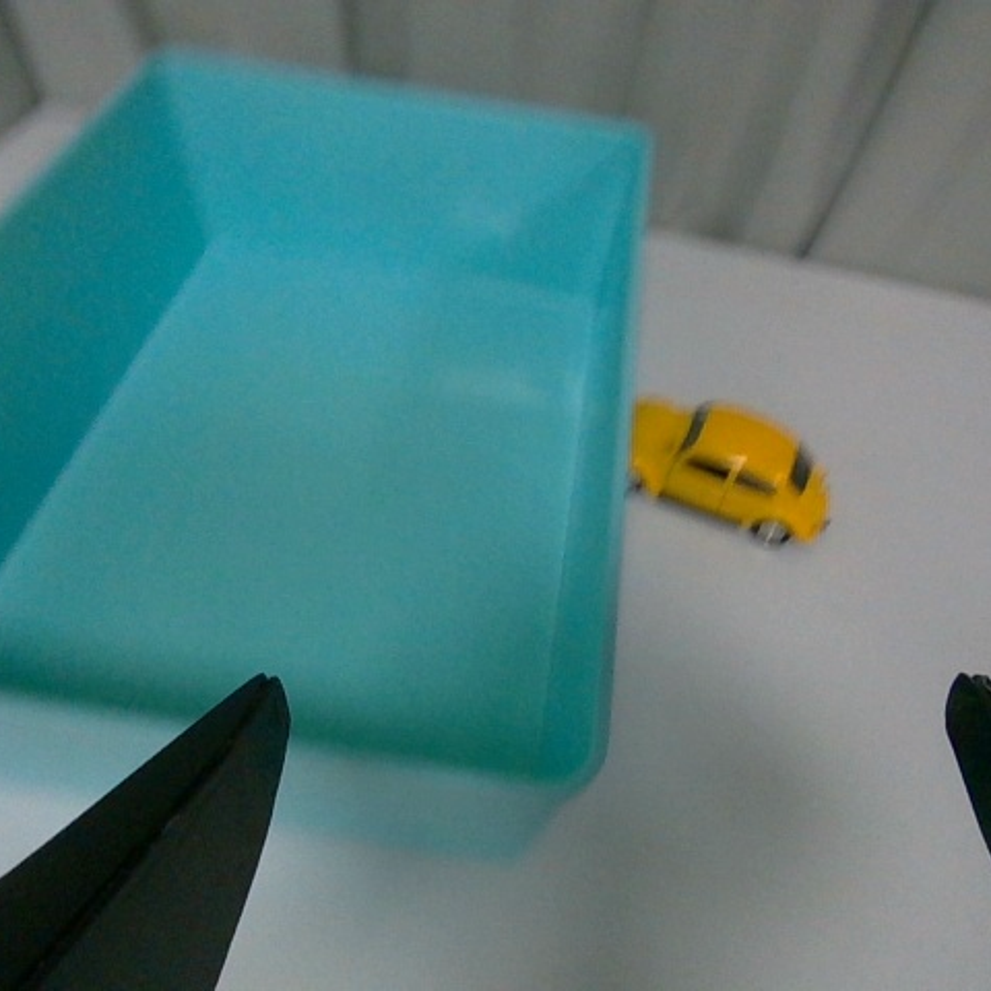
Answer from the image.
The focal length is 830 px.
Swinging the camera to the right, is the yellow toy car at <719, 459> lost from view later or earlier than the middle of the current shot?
later
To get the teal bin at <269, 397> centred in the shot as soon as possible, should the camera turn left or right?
left
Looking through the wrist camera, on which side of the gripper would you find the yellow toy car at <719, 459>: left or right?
right
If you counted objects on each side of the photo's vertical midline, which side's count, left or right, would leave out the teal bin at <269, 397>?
right
